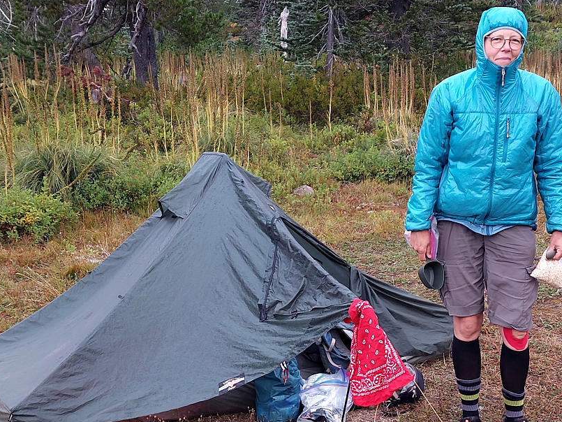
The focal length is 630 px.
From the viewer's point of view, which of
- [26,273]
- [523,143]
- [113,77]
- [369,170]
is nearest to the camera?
[523,143]

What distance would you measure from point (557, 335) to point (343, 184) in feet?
15.8

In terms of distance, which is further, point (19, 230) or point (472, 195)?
point (19, 230)

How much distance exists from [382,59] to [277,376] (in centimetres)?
1091

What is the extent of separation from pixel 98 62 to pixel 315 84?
14.4ft

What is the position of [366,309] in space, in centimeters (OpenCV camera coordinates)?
(41, 47, 300)

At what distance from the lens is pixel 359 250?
616 cm

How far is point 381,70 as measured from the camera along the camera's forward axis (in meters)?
12.5

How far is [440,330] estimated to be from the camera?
12.8 ft

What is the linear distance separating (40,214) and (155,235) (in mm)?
3125

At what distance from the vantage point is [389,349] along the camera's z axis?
9.82ft

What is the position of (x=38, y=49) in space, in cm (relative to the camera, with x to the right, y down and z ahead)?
(-406, -270, 1064)

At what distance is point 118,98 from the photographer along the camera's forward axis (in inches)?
338

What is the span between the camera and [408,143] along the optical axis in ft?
30.7

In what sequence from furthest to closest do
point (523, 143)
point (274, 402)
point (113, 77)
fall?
point (113, 77) > point (274, 402) > point (523, 143)

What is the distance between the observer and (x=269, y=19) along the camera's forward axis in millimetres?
19371

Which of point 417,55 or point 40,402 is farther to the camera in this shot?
point 417,55

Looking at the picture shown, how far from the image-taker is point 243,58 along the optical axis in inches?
548

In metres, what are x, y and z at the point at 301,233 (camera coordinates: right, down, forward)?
(0.12, 0.14, 3.73)

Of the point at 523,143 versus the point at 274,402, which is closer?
the point at 523,143

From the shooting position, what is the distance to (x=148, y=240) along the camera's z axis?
371cm

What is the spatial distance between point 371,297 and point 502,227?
4.35 feet

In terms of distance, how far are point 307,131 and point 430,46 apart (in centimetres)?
359
